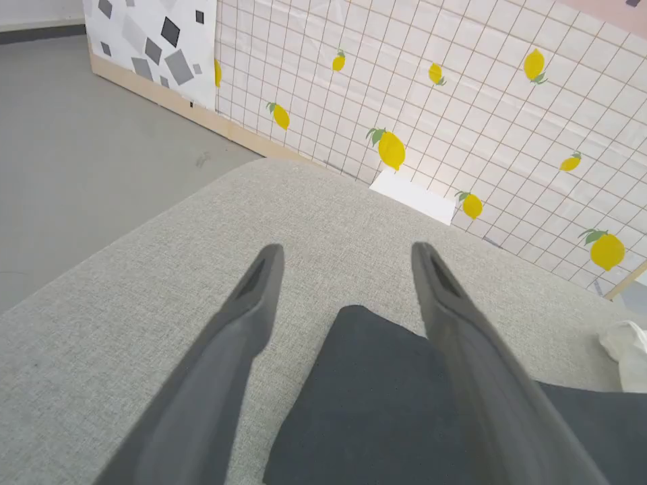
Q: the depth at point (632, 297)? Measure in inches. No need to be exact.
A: The depth is 39 in.
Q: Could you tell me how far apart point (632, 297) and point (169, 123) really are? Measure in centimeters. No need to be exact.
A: About 161 cm.
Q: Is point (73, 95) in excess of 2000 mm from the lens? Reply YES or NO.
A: NO
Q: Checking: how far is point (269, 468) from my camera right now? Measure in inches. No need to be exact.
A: Approximately 7 in.
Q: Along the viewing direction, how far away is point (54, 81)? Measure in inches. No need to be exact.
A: Estimated at 46 in.
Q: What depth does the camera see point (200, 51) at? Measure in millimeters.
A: It's roughly 951 mm from the lens.
